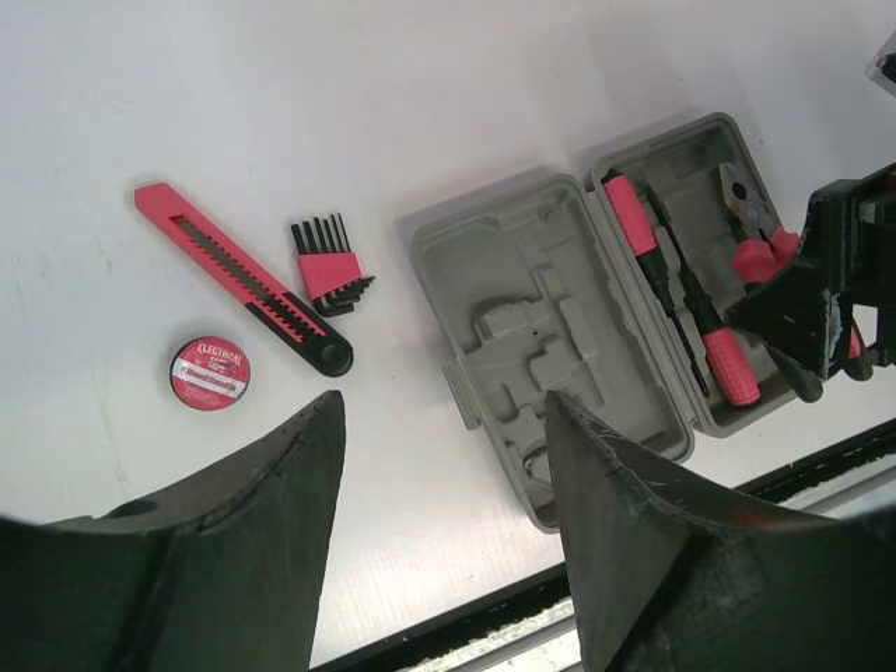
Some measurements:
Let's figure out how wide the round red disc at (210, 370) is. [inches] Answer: 1.7 inches.
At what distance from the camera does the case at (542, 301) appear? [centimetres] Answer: 34.9 centimetres.
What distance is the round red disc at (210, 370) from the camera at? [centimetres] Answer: 30.9 centimetres.
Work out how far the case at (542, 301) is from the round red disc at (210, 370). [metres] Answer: 0.204 metres.
